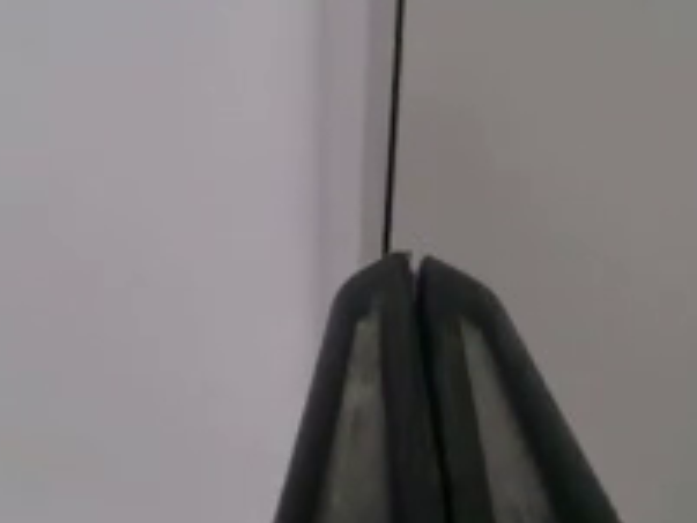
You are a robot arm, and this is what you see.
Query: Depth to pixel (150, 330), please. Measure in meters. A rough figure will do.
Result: Its depth is about 0.75 meters.
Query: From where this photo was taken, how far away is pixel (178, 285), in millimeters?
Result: Around 735 millimeters.
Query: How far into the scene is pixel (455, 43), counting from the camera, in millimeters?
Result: The depth is 368 millimeters.
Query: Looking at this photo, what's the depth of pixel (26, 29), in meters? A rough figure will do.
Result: Depth: 0.64 meters.
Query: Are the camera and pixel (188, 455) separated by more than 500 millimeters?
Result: Yes
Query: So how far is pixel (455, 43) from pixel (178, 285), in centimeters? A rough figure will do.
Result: It's about 40 centimeters.
